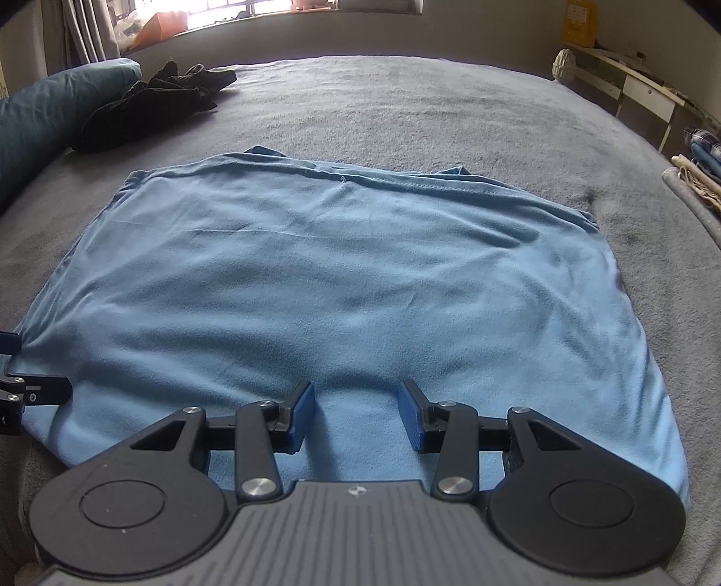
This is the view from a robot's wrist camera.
Operator: Say whether the point at x=635, y=208 sits closer to the lens than the crumpled black garment at x=149, y=107 does. Return a boolean.
Robot: True
Operator: What is the direct line distance between the grey bed cover at x=405, y=104 and the point at x=171, y=389?
Robot: 462 millimetres
Operator: Work out how far the point at x=374, y=458 is from the point at x=284, y=254.
Robot: 133 millimetres
